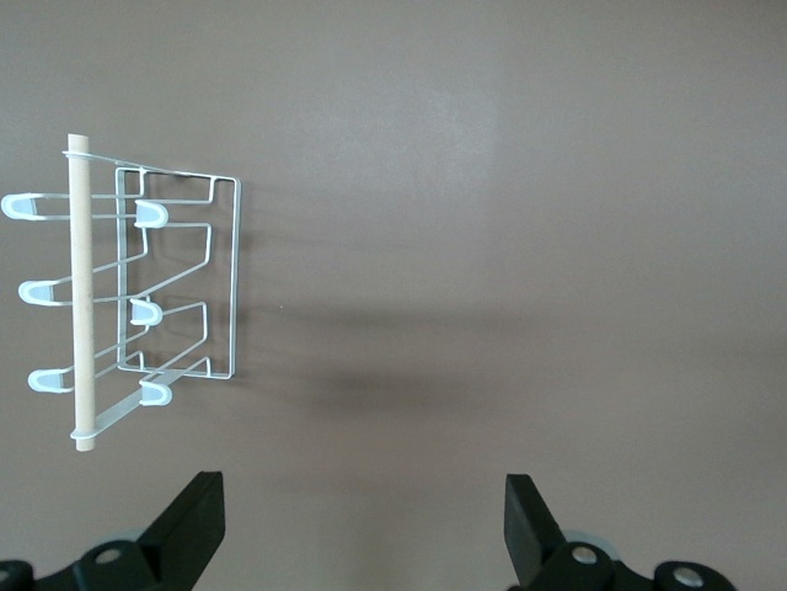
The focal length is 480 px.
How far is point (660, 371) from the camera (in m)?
0.551
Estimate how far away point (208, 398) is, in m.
0.565
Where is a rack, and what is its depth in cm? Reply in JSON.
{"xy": [143, 212], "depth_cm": 37.1}
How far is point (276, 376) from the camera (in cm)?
55.8
